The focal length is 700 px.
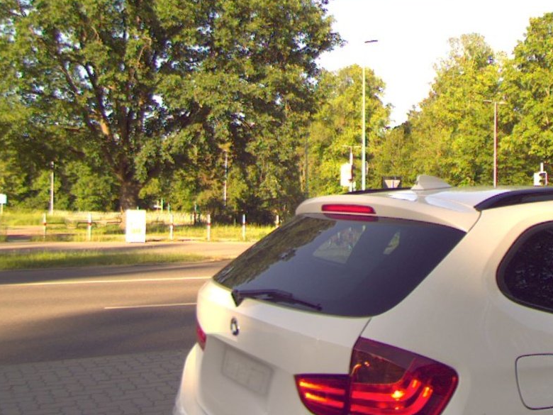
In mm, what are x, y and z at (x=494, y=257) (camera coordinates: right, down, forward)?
(679, 149, 2114)

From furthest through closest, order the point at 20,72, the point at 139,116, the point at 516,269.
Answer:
the point at 139,116 > the point at 20,72 > the point at 516,269

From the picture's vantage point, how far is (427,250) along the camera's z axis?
2.12 metres

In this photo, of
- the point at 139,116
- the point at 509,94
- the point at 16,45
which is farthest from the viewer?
the point at 509,94

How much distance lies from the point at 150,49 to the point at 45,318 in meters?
27.1

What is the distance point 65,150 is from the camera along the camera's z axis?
35.8 meters

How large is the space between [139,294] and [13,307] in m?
1.87

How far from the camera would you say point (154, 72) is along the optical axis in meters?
33.3

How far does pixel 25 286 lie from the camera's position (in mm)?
11416

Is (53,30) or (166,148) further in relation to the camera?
(166,148)

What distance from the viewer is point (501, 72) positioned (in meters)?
69.7

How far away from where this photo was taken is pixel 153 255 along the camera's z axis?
18.6 meters

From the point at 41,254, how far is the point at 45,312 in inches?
343

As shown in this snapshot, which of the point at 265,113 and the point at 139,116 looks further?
the point at 139,116

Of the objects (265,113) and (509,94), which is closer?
(265,113)

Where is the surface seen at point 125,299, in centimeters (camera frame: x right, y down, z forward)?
(-207, 122, 996)

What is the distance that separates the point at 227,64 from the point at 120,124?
665 centimetres

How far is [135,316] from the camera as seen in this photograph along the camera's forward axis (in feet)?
28.0

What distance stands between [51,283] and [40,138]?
2514 centimetres

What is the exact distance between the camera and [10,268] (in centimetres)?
1498

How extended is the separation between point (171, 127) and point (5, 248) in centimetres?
1896

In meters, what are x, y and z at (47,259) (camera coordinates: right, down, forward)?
(-5.29, 1.15, 16.88)

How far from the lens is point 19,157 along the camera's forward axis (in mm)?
37463
